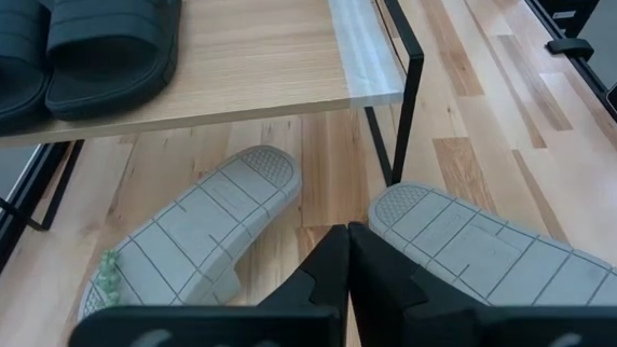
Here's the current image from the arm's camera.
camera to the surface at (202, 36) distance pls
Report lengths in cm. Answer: approx. 35 cm
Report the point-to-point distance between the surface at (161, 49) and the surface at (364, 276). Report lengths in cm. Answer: approx. 28 cm
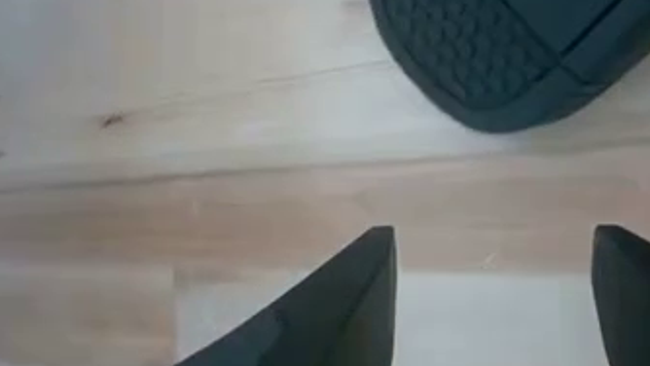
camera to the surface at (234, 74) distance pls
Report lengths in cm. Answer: approx. 23 cm
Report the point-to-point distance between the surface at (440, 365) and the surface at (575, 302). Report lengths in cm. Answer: approx. 5 cm
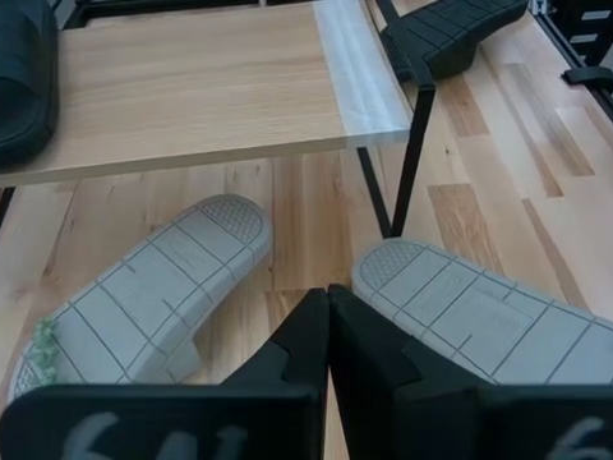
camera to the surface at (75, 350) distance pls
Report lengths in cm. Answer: approx. 28 cm
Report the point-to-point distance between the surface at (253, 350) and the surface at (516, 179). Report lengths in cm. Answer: approx. 32 cm
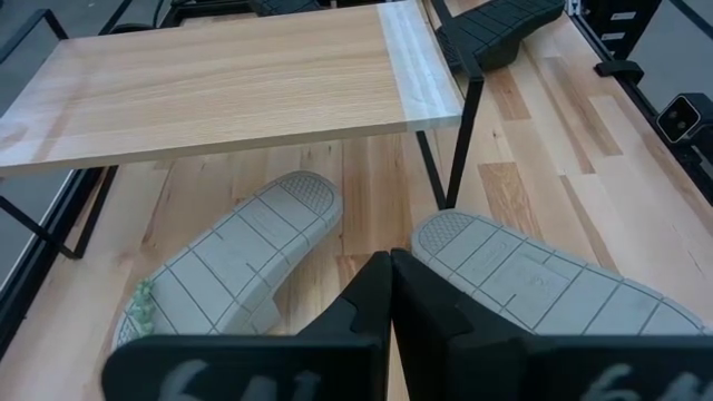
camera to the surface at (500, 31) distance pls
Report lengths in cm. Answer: approx. 51 cm
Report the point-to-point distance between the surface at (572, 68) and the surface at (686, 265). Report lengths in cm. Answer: approx. 33 cm
